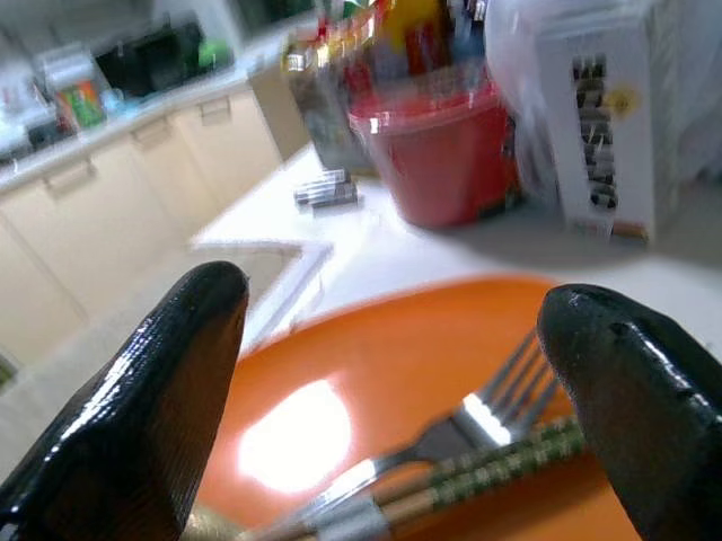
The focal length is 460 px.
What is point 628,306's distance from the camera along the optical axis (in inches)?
3.12

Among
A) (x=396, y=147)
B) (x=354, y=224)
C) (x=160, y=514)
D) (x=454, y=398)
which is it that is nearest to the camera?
(x=160, y=514)

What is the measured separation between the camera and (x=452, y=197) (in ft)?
0.956

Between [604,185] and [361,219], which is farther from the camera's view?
[361,219]

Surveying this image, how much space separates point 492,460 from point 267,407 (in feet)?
0.362

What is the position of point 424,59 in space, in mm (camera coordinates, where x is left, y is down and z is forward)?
(-54, -167, 371)

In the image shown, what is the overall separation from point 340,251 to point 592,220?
17.9 cm

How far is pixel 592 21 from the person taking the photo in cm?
17.9

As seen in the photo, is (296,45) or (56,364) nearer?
(56,364)

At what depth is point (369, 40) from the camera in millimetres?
351

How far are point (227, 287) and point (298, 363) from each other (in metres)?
0.150

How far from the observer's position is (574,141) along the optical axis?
0.688 ft

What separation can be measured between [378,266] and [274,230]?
14.6 centimetres

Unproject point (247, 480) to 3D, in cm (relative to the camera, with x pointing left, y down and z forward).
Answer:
(4.6, 9.0, 18.6)

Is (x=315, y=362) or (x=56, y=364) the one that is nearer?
(x=315, y=362)

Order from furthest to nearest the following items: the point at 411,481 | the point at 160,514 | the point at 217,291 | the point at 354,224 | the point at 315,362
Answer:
the point at 354,224 > the point at 315,362 > the point at 411,481 > the point at 217,291 > the point at 160,514

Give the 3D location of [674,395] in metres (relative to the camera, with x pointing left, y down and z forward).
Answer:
(-0.045, 0.019, 0.064)

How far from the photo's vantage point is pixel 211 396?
7.9 centimetres

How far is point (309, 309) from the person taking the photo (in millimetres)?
296

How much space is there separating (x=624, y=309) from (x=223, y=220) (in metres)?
0.459

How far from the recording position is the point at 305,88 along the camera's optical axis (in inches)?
16.08

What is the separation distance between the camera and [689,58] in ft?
0.614

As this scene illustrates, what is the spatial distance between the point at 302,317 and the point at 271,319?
23 mm
